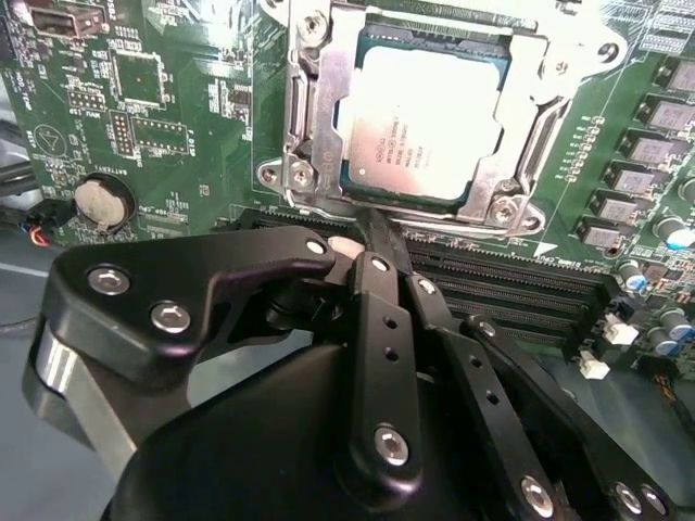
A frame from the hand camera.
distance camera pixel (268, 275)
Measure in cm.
about 9.6 cm

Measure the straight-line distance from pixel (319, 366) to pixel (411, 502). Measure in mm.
about 28 mm

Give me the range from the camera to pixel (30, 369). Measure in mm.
about 75 mm

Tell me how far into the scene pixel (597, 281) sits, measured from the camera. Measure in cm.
about 15.9 cm

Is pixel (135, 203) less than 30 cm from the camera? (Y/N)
Y

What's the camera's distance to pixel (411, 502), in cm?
about 6.4 cm

